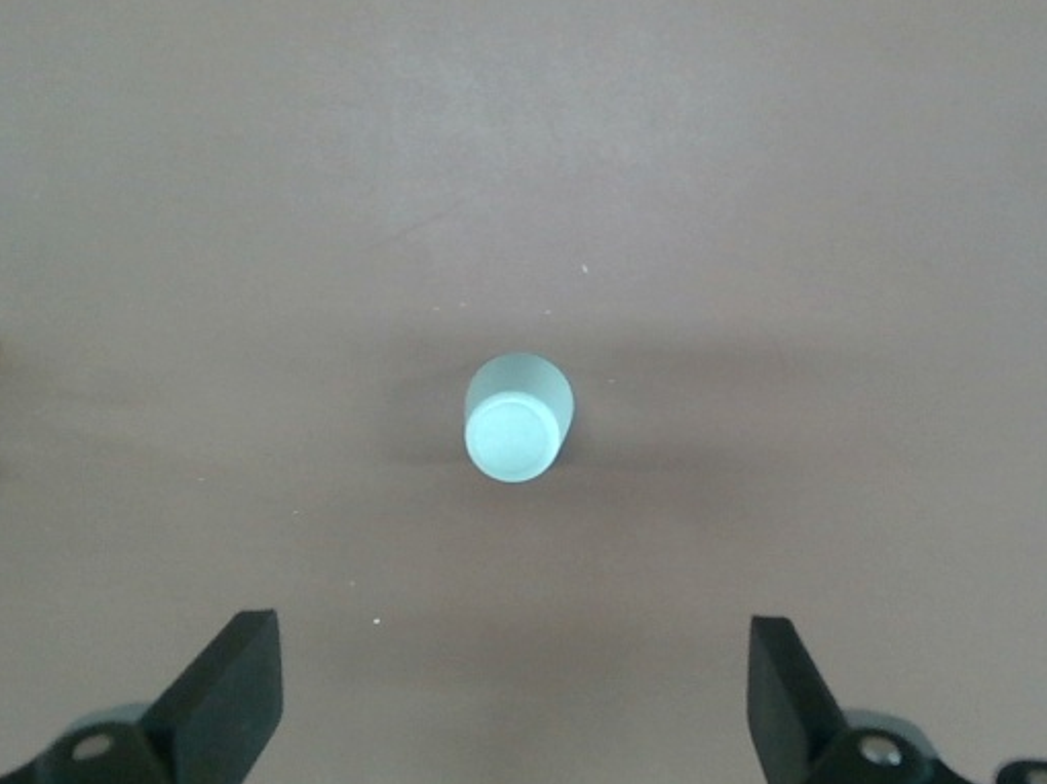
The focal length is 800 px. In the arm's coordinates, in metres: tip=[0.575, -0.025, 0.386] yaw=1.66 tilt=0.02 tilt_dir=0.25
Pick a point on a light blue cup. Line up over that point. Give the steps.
Light blue cup: at (518, 399)
Going straight down, the gripper lands at: (553, 356)
Error right in the picture ≈ -0.019 m
Error up in the picture ≈ -0.012 m
Picture right, in the arm's axes = (cos(yaw), sin(yaw)) = (cos(1.66), sin(1.66)) = (-0.089, 0.996)
Picture up, in the arm's axes = (-sin(yaw), cos(yaw)) = (-0.996, -0.089)
Move = error right · picture right + error up · picture up = -0.019 · (-0.089, 0.996) + (-0.012) · (-0.996, -0.089) = (0.014, -0.018) m
Target = tip + move = (0.575, -0.025) + (0.014, -0.018) = (0.589, -0.043) m
Distance to move = √(0.014² + (-0.018)²) = 0.023 m
Lined up to begin with (within 0.02 m)? 0.023 ≥ 0.02, so no
